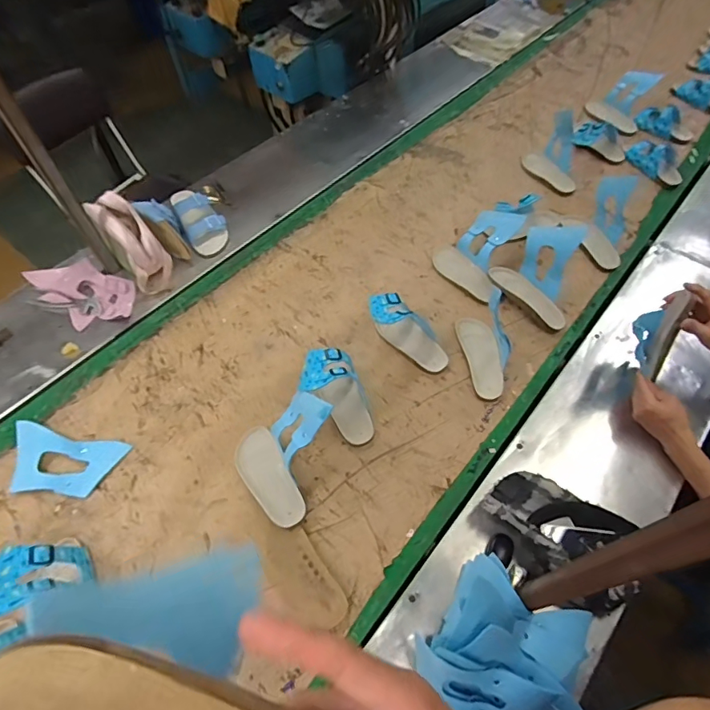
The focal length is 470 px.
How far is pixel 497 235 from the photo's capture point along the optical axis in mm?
1127

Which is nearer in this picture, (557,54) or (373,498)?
(373,498)

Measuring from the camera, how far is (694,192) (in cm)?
134.4

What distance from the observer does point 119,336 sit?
107.5 centimetres

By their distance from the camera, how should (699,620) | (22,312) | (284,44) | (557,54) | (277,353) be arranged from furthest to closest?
1. (557,54)
2. (284,44)
3. (699,620)
4. (22,312)
5. (277,353)

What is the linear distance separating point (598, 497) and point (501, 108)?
1.355 meters

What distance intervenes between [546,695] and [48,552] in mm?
761

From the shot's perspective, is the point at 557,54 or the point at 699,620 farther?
the point at 557,54

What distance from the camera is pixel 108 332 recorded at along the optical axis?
108.7cm

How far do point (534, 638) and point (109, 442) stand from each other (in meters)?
0.818

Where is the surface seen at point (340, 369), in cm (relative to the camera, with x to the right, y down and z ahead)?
(-2.5, 2.8, 90.4)

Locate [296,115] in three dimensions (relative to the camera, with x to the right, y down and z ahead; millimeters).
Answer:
(-249, -1052, 2108)

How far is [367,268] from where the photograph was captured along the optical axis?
3.778 ft

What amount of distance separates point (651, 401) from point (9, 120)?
1.286 meters

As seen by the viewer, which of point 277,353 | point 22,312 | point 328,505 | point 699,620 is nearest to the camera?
point 328,505

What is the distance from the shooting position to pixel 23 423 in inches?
35.64

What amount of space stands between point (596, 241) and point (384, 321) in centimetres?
65.1

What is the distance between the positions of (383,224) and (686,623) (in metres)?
1.493

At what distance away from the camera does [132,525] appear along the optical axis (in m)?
0.835

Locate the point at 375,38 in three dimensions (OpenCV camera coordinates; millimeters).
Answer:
(72, -1037, 1561)

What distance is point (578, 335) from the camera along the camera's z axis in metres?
1.053

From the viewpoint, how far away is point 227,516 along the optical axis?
839 mm
